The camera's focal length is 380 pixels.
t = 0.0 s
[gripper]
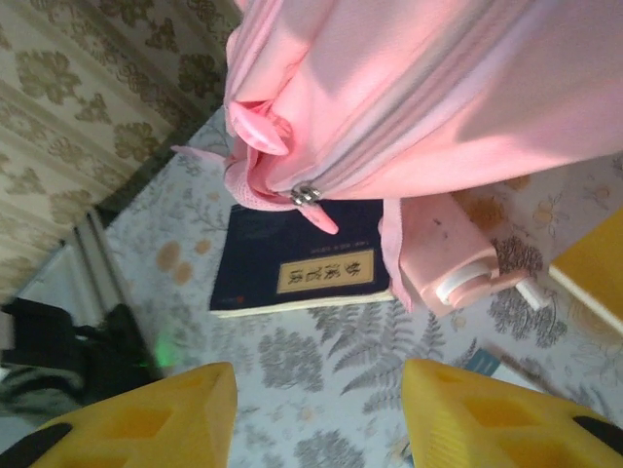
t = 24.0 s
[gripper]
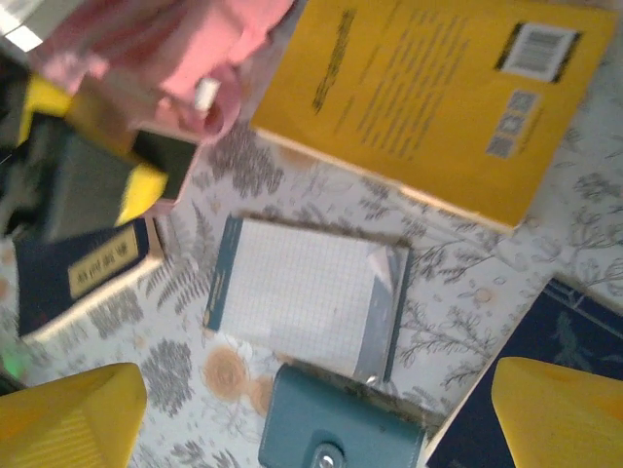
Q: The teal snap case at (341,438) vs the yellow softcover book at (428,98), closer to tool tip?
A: The teal snap case.
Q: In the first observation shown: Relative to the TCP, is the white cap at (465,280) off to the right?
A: Yes.
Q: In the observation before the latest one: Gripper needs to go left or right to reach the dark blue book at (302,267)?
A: Left.
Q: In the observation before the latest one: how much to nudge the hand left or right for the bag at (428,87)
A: 3.4 centimeters right.
